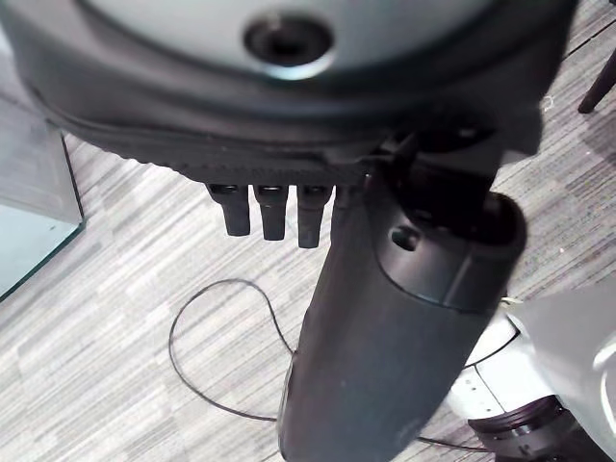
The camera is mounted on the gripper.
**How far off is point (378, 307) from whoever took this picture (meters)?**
0.072 m

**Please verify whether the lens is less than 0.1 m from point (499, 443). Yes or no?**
no

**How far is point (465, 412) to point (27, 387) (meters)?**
1.264 m

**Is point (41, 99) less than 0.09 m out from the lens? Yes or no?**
yes

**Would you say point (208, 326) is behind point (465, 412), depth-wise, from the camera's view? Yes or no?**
yes

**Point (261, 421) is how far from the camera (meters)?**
0.670 m

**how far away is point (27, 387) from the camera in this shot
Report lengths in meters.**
0.915 m

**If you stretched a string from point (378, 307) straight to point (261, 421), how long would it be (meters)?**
0.728 m

